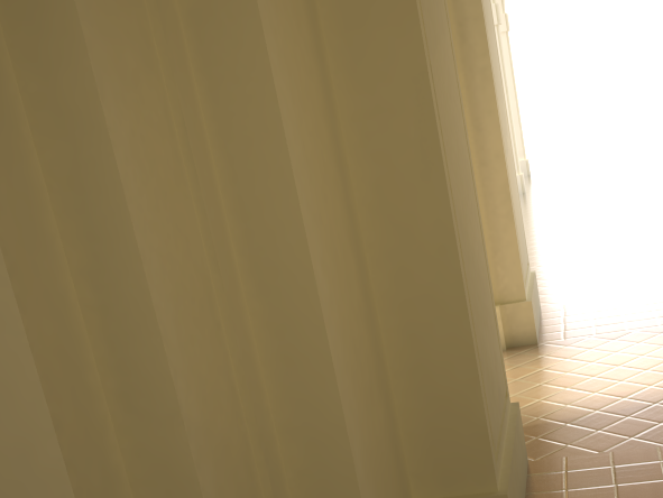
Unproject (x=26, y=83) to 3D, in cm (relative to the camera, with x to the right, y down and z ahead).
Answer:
(-94, -50, 321)

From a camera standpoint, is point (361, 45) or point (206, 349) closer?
point (206, 349)

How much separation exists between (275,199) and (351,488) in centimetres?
123

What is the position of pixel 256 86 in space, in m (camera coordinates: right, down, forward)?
(-0.28, -0.60, 3.83)

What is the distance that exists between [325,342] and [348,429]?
382 millimetres

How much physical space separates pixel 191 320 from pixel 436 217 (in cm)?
165

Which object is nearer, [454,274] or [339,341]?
[339,341]

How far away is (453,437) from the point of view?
16.2 feet

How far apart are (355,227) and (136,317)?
1.68 m

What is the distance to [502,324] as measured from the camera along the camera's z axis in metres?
9.21

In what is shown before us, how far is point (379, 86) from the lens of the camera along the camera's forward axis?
4.73 metres

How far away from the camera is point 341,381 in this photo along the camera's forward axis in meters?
4.03

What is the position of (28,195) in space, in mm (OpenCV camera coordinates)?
(-929, -156, 3141)

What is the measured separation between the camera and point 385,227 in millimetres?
4832

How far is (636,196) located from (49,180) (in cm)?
1596

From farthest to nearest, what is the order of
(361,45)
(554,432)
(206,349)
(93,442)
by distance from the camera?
1. (554,432)
2. (361,45)
3. (206,349)
4. (93,442)

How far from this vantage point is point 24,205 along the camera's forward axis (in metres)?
3.10

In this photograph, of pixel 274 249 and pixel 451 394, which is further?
pixel 451 394

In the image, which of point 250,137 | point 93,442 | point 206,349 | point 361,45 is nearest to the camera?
point 93,442

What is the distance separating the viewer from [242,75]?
3.84m

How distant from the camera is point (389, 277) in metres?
4.87

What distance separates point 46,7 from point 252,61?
88cm

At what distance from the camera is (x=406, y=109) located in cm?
472
